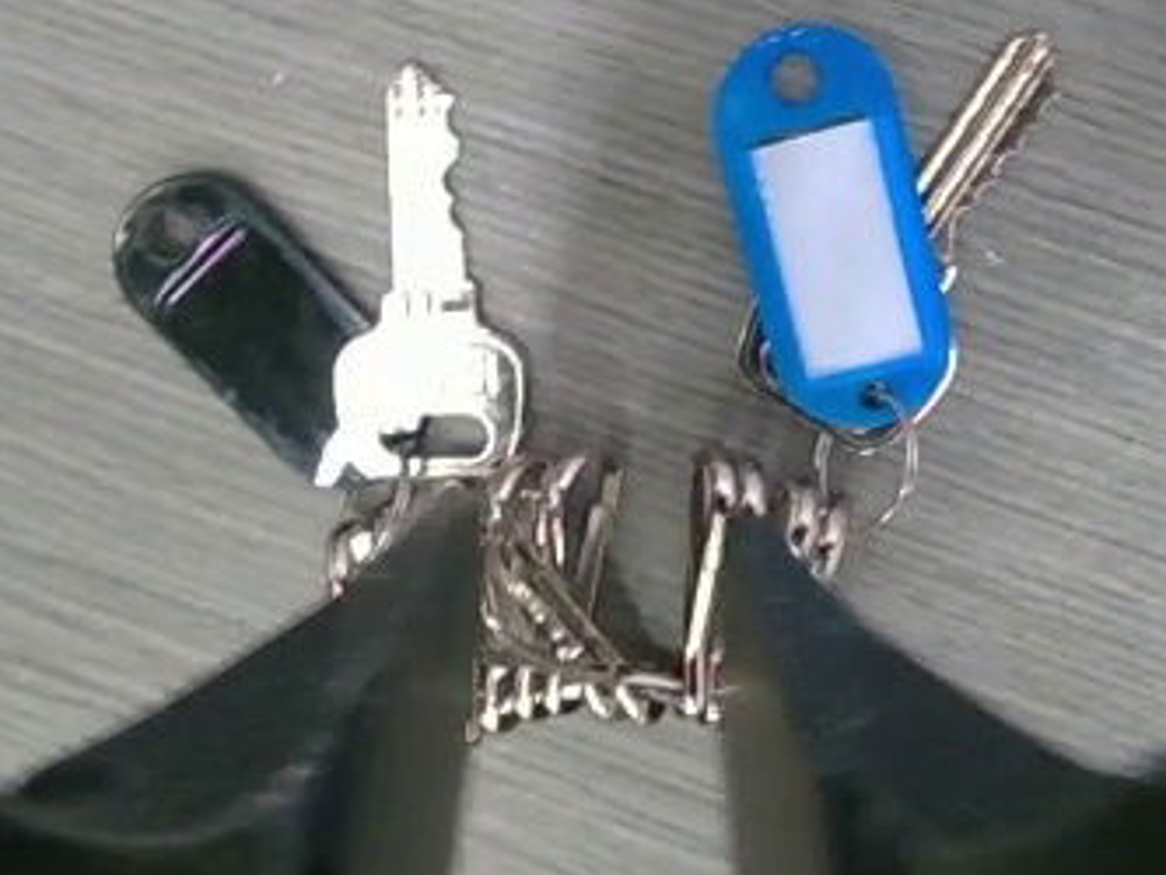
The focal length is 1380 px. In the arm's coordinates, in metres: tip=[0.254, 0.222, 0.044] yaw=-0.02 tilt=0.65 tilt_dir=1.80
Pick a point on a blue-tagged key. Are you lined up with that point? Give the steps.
Blue-tagged key: pixel (817, 169)
Spot straight below the gripper: (641, 457)
Offset right in the picture: about 0.021 m
Offset up in the picture: about 0.038 m
Picture right, in the arm's axes = (cos(yaw), sin(yaw)) = (cos(-0.02), sin(-0.02)) = (1.000, -0.020)
Picture up, in the arm's axes = (-sin(yaw), cos(yaw)) = (0.020, 1.000)
Move = offset right * picture right + offset up * picture up = 0.021 * (1.000, -0.020) + 0.038 * (0.020, 1.000) = (0.022, 0.038) m
New position = tip + move = (0.254, 0.222) + (0.022, 0.038) = (0.276, 0.260) m
Length of the move = sqrt(0.022^2 + 0.038^2) = 0.044 m
Lined up (within 0.02 m)? 0.044 >= 0.02, so no
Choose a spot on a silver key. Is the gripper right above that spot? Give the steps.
Silver key: pixel (428, 386)
Spot straight below the gripper: (641, 457)
Offset right in the picture: about -0.028 m
Offset up in the picture: about 0.008 m
Picture right, in the arm's axes = (cos(yaw), sin(yaw)) = (cos(-0.02), sin(-0.02)) = (1.000, -0.020)
Picture up, in the arm's axes = (-sin(yaw), cos(yaw)) = (0.020, 1.000)
Move = offset right * picture right + offset up * picture up = -0.028 * (1.000, -0.020) + 0.008 * (0.020, 1.000) = (-0.028, 0.009) m
New position = tip + move = (0.254, 0.222) + (-0.028, 0.009) = (0.226, 0.231) m
Length of the move = sqrt((-0.028)^2 + 0.009^2) = 0.029 m
Lined up (within 0.02 m)? 0.029 >= 0.02, so no
